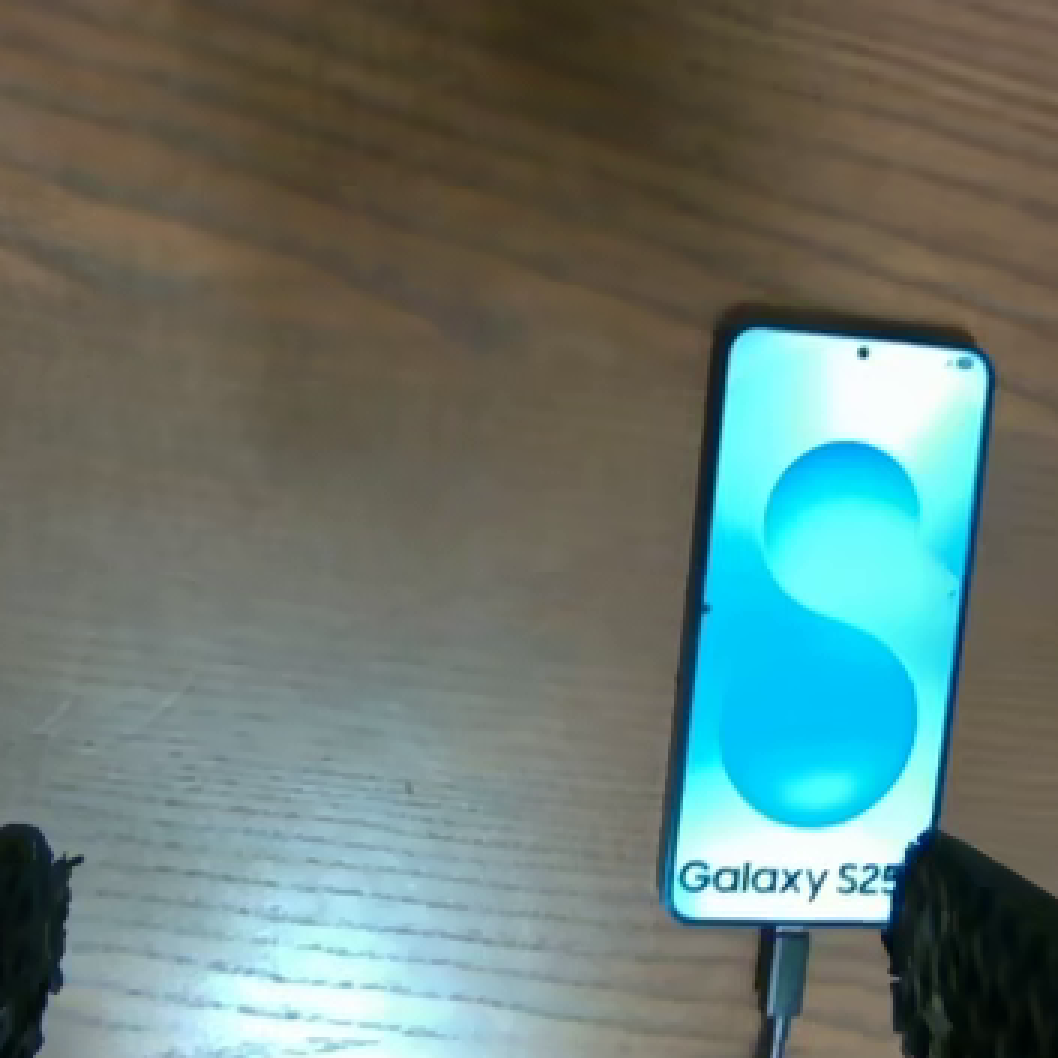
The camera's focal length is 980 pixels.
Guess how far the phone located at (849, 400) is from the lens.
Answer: ~24.9 cm
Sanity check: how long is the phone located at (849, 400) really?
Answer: ~16.0 cm
